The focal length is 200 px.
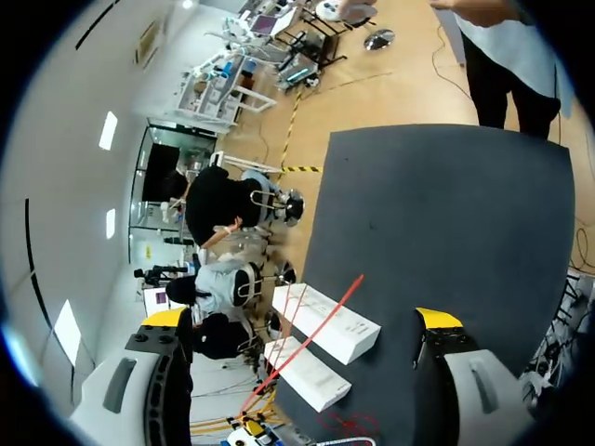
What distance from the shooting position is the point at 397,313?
0.363m

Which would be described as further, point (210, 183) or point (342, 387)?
point (210, 183)

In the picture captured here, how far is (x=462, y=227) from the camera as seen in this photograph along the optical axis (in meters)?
0.278

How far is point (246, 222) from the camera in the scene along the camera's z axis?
1.505 metres

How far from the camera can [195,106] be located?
3171mm

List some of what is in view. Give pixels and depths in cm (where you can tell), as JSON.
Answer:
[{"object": "bench", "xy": [447, 204], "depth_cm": 30.4}, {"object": "tape", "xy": [338, 304]}]

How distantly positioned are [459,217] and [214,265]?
1.511m

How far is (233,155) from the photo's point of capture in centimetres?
358.6

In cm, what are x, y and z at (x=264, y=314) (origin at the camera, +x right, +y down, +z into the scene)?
(-46.8, 108.0, 222.2)

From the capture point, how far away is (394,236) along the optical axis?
0.393 m

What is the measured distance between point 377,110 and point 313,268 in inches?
53.33

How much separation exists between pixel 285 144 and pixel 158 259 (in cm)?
521.2

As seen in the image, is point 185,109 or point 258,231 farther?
point 185,109

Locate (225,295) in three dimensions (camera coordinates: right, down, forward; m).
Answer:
(-0.570, 0.510, 1.311)

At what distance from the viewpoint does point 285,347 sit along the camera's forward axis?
1.785 ft

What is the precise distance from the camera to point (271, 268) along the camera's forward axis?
2.181 metres

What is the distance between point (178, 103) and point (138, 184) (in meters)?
2.631

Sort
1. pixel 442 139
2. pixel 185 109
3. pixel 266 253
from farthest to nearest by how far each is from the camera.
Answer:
1. pixel 185 109
2. pixel 266 253
3. pixel 442 139
